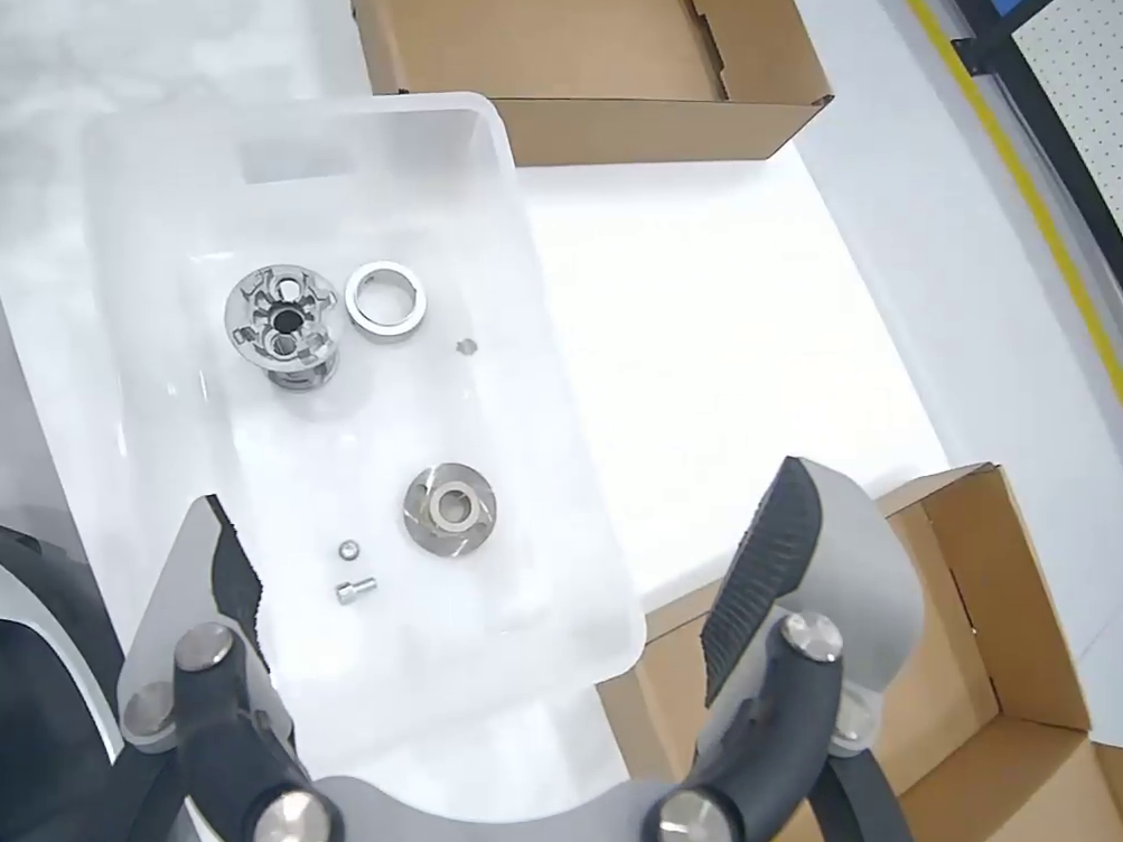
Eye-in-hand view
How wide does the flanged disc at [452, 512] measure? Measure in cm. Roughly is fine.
5

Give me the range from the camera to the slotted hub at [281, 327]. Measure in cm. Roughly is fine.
28

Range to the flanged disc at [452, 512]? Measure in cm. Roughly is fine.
32

